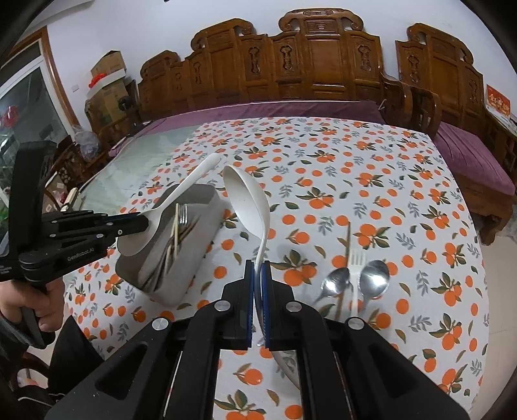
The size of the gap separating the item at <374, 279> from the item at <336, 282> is 13 mm.
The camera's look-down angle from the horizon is 45 degrees.
